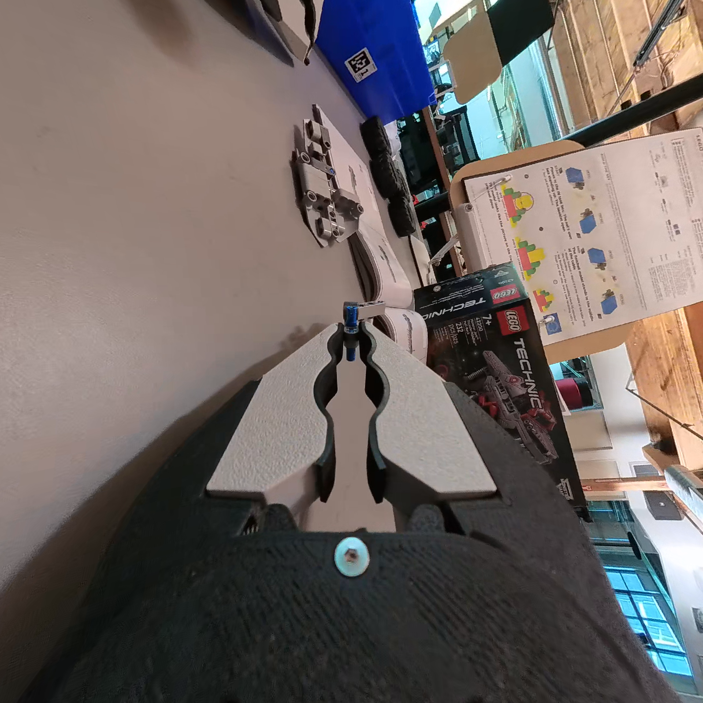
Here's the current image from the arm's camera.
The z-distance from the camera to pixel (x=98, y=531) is 7.5 cm.
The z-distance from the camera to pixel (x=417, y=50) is 36.5 cm.
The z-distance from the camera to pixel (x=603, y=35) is 465.7 cm.
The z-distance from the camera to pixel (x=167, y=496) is 6.2 cm.
